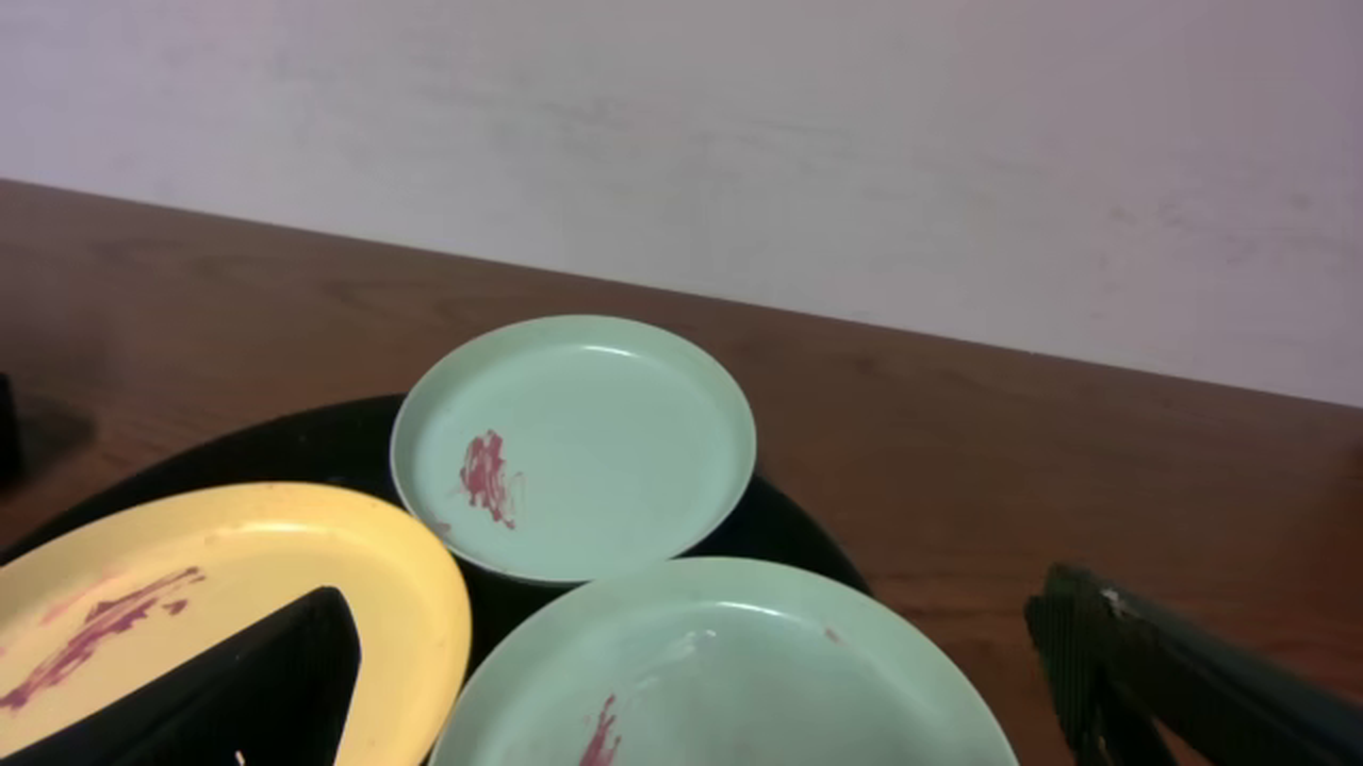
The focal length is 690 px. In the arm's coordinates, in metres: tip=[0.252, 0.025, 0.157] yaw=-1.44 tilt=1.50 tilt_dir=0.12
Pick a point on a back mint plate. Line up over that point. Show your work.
Back mint plate: at (576, 445)
Spot straight below the gripper: below the picture
Error right in the picture ≈ -0.038 m
Error up in the picture ≈ 0.244 m
Picture right, in the arm's axes = (cos(yaw), sin(yaw)) = (cos(-1.44), sin(-1.44)) = (0.130, -0.991)
Picture up, in the arm's axes = (-sin(yaw), cos(yaw)) = (0.991, 0.130)
Move = error right × picture right + error up × picture up = -0.038 × (0.130, -0.991) + 0.244 × (0.991, 0.130) = (0.237, 0.069) m
Target = tip + move = (0.252, 0.025) + (0.237, 0.069) = (0.489, 0.094) m
Distance to move = √(0.237² + 0.069²) = 0.247 m
Lined up before the move (within 0.02 m)? 0.247 ≥ 0.02, so no
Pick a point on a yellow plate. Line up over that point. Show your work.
Yellow plate: at (192, 618)
Spot straight below the gripper: below the picture
Error right in the picture ≈ -0.172 m
Error up in the picture ≈ 0.124 m
Picture right, in the arm's axes = (cos(yaw), sin(yaw)) = (cos(-1.44), sin(-1.44)) = (0.130, -0.991)
Picture up, in the arm's axes = (-sin(yaw), cos(yaw)) = (0.991, 0.130)
Move = error right × picture right + error up × picture up = -0.172 × (0.130, -0.991) + 0.124 × (0.991, 0.130) = (0.101, 0.187) m
Target = tip + move = (0.252, 0.025) + (0.101, 0.187) = (0.353, 0.212) m
Distance to move = √(0.101² + 0.187²) = 0.213 m
Lined up before the move (within 0.02 m)? 0.213 ≥ 0.02, so no
